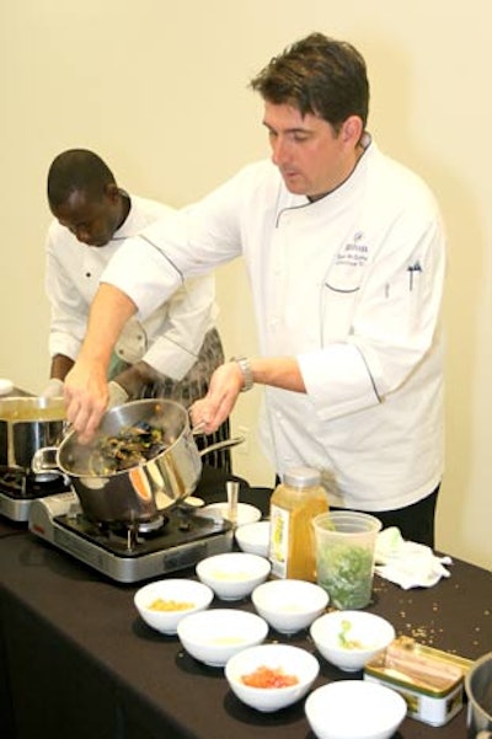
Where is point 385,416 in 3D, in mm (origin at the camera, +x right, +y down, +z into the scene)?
(264, 88, 1644)

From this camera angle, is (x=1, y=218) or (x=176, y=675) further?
(x=1, y=218)

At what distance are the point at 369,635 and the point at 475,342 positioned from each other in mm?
1444

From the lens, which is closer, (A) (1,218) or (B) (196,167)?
(B) (196,167)

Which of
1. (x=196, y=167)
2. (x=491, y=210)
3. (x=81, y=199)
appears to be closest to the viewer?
(x=81, y=199)

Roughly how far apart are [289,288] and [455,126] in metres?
1.02

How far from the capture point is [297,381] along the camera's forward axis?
4.79 ft

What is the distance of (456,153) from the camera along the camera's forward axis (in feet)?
7.79

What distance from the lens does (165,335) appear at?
211cm

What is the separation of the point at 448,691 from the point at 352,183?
0.91 m

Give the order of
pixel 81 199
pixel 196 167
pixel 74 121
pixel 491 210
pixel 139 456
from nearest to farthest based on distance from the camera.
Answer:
pixel 139 456 < pixel 81 199 < pixel 491 210 < pixel 196 167 < pixel 74 121

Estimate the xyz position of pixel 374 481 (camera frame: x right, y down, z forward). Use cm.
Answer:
(25, 21, 166)

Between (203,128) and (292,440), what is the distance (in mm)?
1814

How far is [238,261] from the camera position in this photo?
10.7ft

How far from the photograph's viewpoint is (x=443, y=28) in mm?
2332

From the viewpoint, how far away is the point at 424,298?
1.50 metres

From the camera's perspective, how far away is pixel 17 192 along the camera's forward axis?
4285 millimetres

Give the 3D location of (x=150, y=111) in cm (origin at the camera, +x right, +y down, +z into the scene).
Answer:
(-37, -101, 341)

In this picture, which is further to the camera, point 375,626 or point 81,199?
point 81,199

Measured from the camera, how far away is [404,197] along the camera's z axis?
1526 millimetres

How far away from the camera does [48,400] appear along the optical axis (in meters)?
1.77

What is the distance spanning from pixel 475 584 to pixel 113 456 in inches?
23.8

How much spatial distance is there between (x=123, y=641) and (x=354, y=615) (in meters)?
0.31
